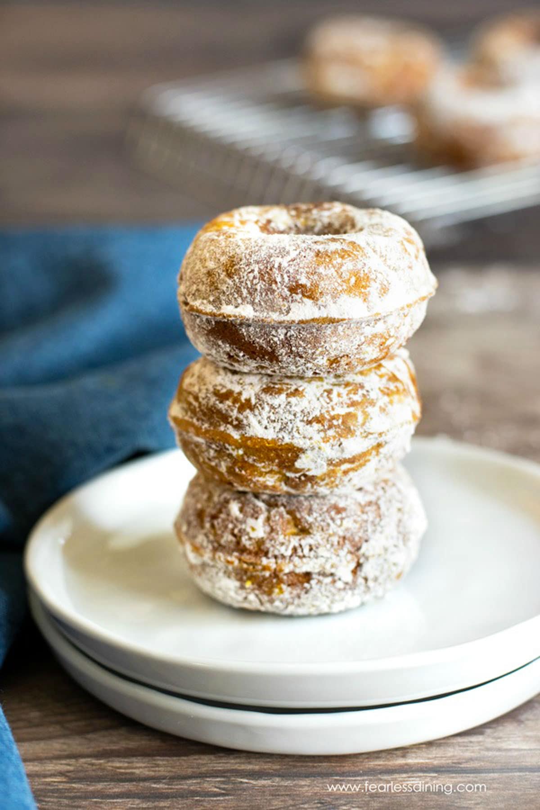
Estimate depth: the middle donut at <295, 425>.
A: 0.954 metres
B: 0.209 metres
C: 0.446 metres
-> C
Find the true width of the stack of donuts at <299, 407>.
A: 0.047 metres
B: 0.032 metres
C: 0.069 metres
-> C
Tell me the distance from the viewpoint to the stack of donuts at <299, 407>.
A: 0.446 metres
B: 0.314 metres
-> A
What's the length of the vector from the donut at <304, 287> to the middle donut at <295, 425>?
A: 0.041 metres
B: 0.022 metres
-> A
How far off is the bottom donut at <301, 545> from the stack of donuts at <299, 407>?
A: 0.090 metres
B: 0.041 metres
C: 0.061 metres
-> B
